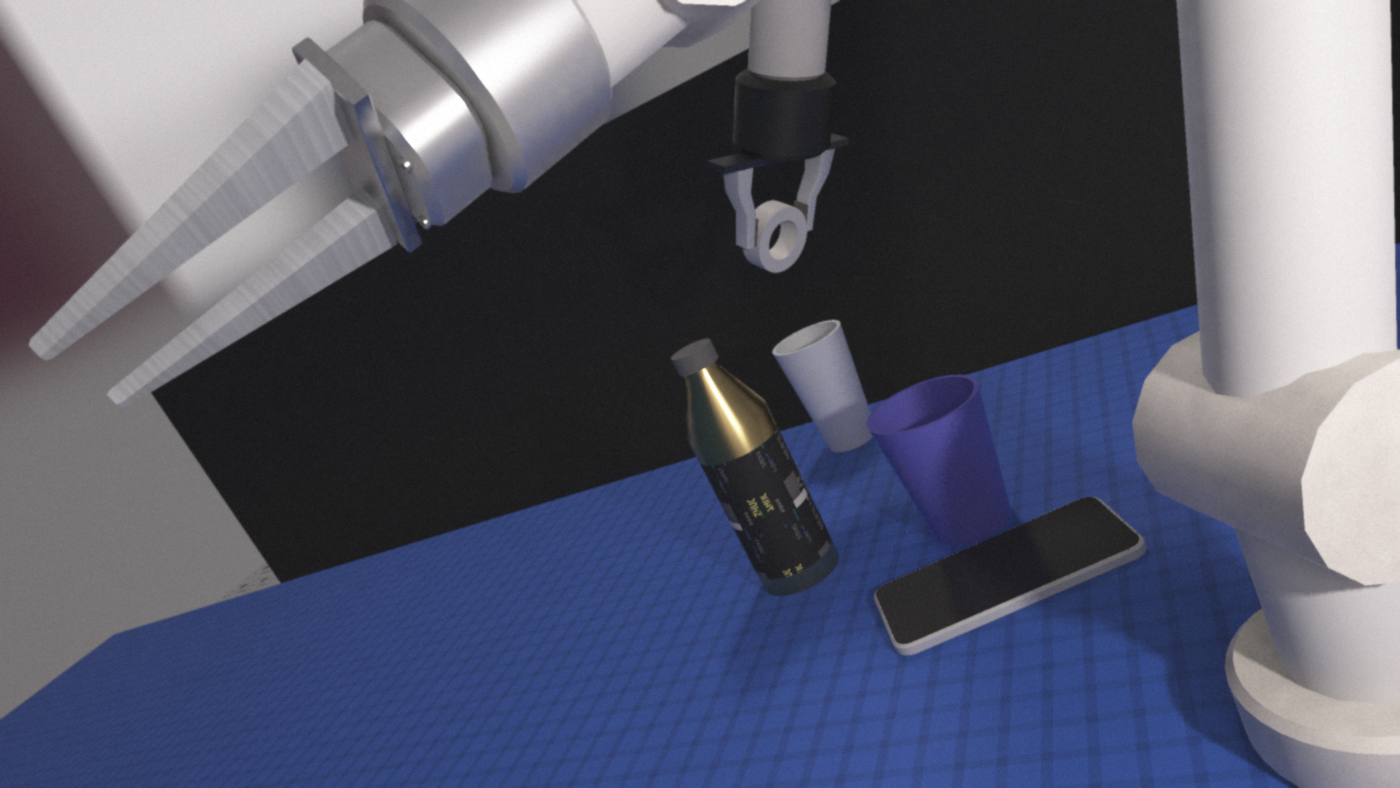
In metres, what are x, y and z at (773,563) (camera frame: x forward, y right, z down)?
(0.662, 0.052, 0.120)

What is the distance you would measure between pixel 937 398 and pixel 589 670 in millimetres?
325

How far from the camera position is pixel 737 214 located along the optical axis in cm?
71.0

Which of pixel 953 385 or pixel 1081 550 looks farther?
pixel 953 385

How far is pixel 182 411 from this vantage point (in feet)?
5.671

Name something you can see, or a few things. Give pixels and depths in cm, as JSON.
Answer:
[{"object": "cup", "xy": [827, 383], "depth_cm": 82.8}, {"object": "phone", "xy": [1006, 574], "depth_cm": 55.9}]

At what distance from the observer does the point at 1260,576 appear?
350 mm

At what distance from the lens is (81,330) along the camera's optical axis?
0.238 meters

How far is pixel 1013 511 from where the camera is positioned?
634 mm

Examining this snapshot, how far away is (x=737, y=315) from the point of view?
4.213 feet

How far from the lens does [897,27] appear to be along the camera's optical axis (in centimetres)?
106.7

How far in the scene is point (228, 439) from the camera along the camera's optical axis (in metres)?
1.720

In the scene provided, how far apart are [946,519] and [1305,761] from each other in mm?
283

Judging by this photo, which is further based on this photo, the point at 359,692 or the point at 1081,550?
the point at 359,692

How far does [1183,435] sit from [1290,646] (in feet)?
0.306

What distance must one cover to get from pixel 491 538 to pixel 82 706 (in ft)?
2.103

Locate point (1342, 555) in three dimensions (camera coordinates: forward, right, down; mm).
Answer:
(300, 205, 52)

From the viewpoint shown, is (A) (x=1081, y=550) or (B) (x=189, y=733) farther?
(B) (x=189, y=733)
